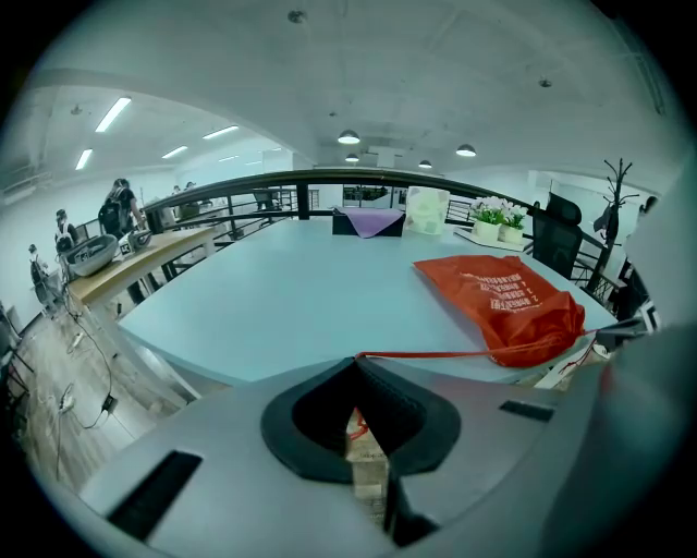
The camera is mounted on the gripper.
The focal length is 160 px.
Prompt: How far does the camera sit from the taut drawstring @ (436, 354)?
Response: Depth: 15.3 centimeters.

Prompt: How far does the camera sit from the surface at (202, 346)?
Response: Depth: 14.4 centimeters.

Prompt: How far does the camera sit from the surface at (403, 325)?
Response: Depth: 19.4 centimeters.

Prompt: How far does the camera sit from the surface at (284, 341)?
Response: Depth: 16.6 centimeters.

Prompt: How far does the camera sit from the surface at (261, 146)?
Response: Depth: 368.4 centimeters.

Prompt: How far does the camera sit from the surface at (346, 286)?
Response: Depth: 26.9 centimeters.

